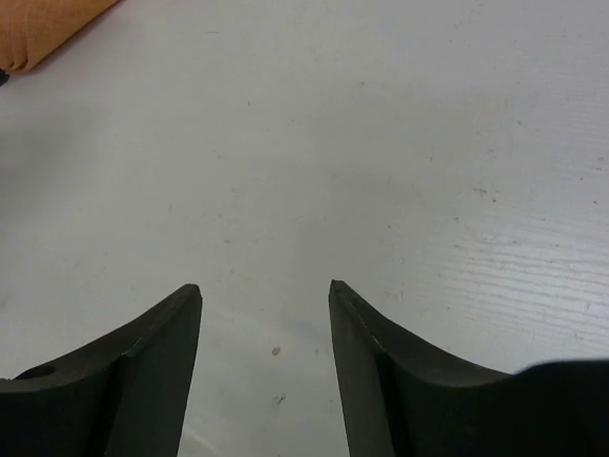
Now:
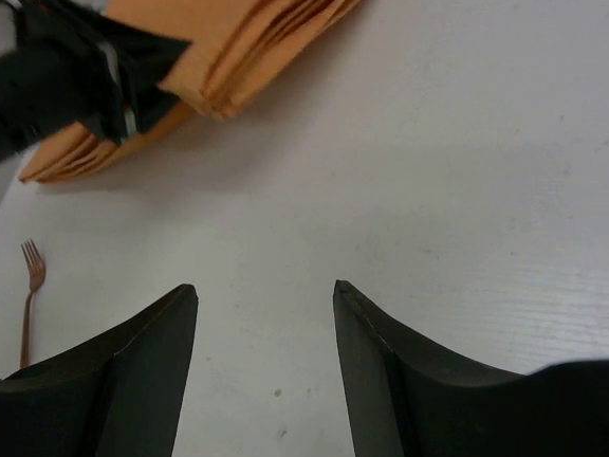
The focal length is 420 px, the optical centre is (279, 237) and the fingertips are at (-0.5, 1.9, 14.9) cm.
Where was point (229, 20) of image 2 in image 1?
out of view
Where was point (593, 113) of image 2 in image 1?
out of view
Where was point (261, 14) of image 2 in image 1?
out of view
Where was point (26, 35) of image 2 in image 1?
out of view
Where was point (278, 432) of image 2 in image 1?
[273, 397]
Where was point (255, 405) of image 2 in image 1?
[244, 364]
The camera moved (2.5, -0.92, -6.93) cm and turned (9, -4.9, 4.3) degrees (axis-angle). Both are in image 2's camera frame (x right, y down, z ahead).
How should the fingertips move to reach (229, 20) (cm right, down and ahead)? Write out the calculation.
Match in image 1: out of view, so can't triangulate
Depth by eye ≈ 31.1 cm
Right of the camera ≈ -3.7 cm
Down from the camera ≈ -16.3 cm
Offset = (right, down, depth) − fingertips = (-3.7, -16.3, 31.1) − (-0.5, 1.9, 14.9) = (-3.2, -18.2, 16.2) cm
Between the fingers? no
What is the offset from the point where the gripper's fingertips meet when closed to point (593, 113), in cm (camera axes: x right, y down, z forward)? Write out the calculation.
Match in image 1: out of view, so can't triangulate
Depth by eye ≈ 25.4 cm
Right of the camera ≈ 19.3 cm
Down from the camera ≈ -7.6 cm
Offset = (right, down, depth) − fingertips = (19.3, -7.6, 25.4) − (-0.5, 1.9, 14.9) = (19.8, -9.5, 10.5) cm
Between the fingers? no
